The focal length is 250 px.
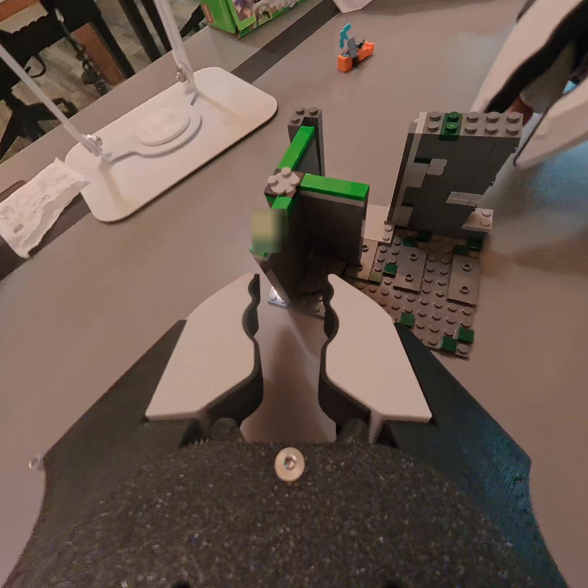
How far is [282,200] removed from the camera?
0.12 meters

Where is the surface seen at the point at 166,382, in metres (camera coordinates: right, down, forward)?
(-0.035, 0.025, 0.068)

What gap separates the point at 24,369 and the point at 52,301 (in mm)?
57

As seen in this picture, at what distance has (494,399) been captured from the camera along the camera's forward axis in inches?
5.27

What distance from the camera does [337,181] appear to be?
0.12 m

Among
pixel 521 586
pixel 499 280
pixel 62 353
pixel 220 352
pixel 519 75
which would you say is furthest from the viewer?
pixel 62 353

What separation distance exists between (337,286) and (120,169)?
0.955 ft

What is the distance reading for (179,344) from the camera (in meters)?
0.08

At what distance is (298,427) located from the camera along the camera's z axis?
0.14m

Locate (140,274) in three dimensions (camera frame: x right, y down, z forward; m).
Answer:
(-0.131, -0.017, 0.210)

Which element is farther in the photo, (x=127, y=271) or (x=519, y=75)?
(x=127, y=271)

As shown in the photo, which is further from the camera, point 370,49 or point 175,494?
point 370,49

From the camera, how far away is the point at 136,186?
25.2cm

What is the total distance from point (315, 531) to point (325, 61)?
16.21 inches

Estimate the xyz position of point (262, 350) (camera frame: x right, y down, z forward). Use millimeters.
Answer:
(-21, 38, 166)

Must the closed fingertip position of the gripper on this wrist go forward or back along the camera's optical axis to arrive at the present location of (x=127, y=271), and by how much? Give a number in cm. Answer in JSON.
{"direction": "forward", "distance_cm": 7.0}

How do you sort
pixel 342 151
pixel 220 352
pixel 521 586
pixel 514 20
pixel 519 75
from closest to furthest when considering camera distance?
pixel 521 586 < pixel 220 352 < pixel 519 75 < pixel 342 151 < pixel 514 20

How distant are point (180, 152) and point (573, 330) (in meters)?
0.35

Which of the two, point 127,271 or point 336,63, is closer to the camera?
point 127,271

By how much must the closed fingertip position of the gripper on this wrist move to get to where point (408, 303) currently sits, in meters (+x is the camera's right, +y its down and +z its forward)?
(0.077, 0.016, 0.019)

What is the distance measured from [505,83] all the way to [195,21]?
2.79m

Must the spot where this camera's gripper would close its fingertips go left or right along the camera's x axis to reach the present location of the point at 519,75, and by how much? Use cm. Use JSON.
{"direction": "right", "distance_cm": 11.7}

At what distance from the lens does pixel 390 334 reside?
8.8cm

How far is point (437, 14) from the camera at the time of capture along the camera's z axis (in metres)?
0.30

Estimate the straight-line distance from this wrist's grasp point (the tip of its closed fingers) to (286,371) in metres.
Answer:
0.06

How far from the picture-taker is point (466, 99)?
23.1cm

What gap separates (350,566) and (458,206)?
173 millimetres
